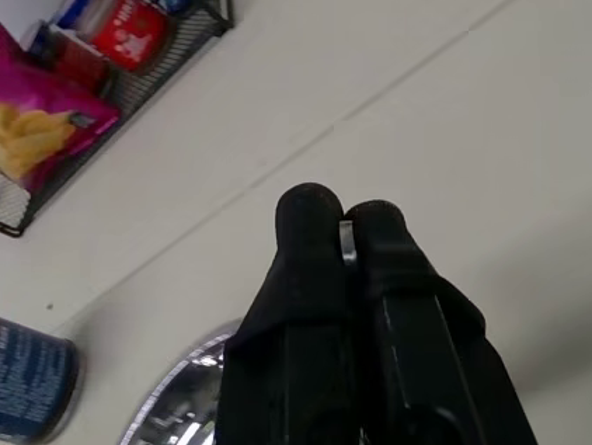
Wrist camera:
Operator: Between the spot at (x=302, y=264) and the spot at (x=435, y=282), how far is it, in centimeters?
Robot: about 1.8 cm
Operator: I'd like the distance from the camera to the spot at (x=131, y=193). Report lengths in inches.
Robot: about 15.1 in
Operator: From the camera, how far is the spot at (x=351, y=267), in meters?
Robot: about 0.083 m
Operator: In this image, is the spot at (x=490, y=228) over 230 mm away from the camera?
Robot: no
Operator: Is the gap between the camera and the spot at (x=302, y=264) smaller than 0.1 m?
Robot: yes
